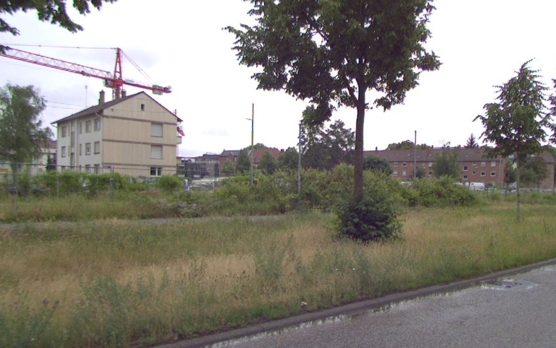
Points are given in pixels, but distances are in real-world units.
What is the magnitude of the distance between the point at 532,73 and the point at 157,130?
5078cm

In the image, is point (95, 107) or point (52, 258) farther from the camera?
point (95, 107)

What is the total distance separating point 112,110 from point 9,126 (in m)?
11.1

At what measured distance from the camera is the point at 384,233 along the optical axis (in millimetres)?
12081

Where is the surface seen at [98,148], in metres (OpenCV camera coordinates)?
(-21.85, -2.97, 58.34)

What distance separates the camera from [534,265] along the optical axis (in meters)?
9.43

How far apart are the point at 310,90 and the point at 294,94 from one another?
161 centimetres

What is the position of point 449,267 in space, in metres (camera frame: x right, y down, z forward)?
(3.04, 1.59, 8.18)

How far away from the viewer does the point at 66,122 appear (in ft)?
222

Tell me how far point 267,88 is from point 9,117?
48.0 metres

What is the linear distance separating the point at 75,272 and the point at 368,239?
22.8ft

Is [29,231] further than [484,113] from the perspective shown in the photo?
No

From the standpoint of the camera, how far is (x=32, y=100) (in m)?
54.5

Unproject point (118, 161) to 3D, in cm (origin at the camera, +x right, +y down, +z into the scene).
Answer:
(-1963, -141, 5877)

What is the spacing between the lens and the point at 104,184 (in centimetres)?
3727

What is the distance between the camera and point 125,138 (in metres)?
59.4

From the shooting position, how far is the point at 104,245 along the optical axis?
10778mm

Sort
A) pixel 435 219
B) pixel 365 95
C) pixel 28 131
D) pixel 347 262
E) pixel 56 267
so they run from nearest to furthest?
pixel 347 262 < pixel 56 267 < pixel 365 95 < pixel 435 219 < pixel 28 131

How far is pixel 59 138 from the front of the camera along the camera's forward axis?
70.0 m

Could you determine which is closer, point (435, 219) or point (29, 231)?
point (29, 231)

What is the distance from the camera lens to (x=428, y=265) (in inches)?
312

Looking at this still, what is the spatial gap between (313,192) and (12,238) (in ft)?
53.1

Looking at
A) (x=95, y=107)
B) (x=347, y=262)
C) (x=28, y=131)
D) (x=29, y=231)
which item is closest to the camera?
(x=347, y=262)
